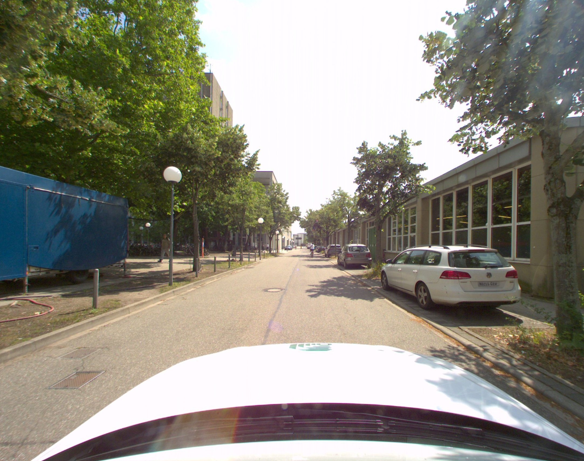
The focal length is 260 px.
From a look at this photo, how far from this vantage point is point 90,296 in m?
6.94

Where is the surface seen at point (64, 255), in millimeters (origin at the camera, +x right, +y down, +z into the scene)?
(-6440, 731, 7870)

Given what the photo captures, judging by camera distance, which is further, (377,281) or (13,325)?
(377,281)

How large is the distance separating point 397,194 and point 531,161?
5259mm

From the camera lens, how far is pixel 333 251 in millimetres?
31789

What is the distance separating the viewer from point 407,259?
22.7 ft

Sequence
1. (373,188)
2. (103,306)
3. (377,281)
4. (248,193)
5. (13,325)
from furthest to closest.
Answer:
(248,193) → (373,188) → (377,281) → (103,306) → (13,325)

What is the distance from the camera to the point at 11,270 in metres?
6.52

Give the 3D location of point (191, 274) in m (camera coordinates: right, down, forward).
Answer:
(-4.31, 1.90, 11.57)

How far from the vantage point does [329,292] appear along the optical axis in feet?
26.6

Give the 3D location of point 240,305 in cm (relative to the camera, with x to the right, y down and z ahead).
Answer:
(-123, 184, 651)

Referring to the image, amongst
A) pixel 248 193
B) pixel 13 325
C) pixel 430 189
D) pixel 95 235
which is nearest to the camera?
pixel 13 325

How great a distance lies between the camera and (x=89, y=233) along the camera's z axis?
8.74m

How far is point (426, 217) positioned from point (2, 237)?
53.1ft

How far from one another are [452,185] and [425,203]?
3109 millimetres

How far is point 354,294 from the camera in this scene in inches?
304

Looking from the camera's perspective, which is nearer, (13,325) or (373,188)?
(13,325)

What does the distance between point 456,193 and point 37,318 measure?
14488mm

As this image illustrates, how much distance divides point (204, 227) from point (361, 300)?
4598cm

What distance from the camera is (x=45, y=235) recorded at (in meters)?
7.34

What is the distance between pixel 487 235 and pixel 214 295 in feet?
32.5

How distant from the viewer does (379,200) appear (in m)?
12.7

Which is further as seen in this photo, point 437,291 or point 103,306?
point 103,306
